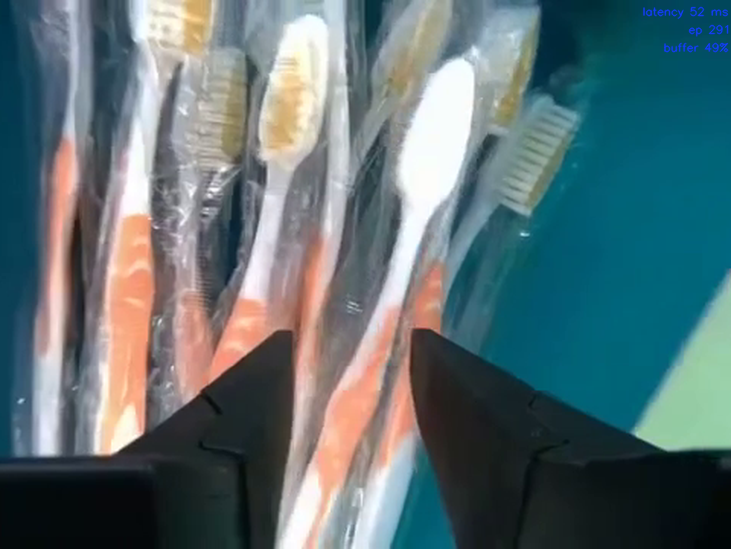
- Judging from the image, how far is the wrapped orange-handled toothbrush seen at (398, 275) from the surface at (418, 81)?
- 4.4 cm
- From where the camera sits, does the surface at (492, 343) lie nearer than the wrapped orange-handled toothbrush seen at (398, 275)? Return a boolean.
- false
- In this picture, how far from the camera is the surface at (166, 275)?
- 11.2 cm
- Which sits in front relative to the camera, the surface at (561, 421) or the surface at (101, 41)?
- the surface at (561, 421)
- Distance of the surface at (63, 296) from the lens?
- 12.2 cm
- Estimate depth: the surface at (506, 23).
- 11.2 cm
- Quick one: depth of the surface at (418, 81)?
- 10.9 cm
